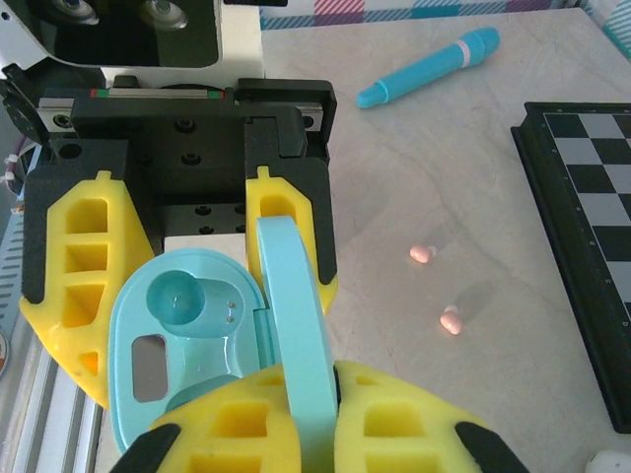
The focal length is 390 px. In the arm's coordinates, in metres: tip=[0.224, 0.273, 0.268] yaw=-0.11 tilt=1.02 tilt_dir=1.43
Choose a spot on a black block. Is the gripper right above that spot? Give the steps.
Black block: pixel (197, 148)
Where the gripper would land: (317, 383)
Error right in the image ≈ -0.039 m
Error up in the image ≈ 0.075 m
Image right, in the arm's axes = (cos(yaw), sin(yaw)) = (cos(-0.11), sin(-0.11)) = (0.994, -0.110)
Image up, in the arm's axes = (-sin(yaw), cos(yaw)) = (0.110, 0.994)
Move = error right × image right + error up × image up = -0.039 × (0.994, -0.110) + 0.075 × (0.110, 0.994) = (-0.031, 0.079) m
Goal = tip + move = (0.224, 0.273) + (-0.031, 0.079) = (0.193, 0.352) m
Distance to move = √((-0.031)² + 0.079²) = 0.085 m
Lined up (within 0.02 m)? 0.085 ≥ 0.02, so no
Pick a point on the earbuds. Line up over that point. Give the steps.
Earbuds: pixel (422, 254)
Where the gripper would land: (317, 383)
Error right in the image ≈ 0.120 m
Error up in the image ≈ 0.175 m
Image right, in the arm's axes = (cos(yaw), sin(yaw)) = (cos(-0.11), sin(-0.11)) = (0.994, -0.110)
Image up, in the arm's axes = (-sin(yaw), cos(yaw)) = (0.110, 0.994)
Move = error right × image right + error up × image up = 0.120 × (0.994, -0.110) + 0.175 × (0.110, 0.994) = (0.139, 0.161) m
Goal = tip + move = (0.224, 0.273) + (0.139, 0.161) = (0.363, 0.434) m
Distance to move = √(0.139² + 0.161²) = 0.213 m
Lined up before moving (within 0.02 m)? 0.213 ≥ 0.02, so no
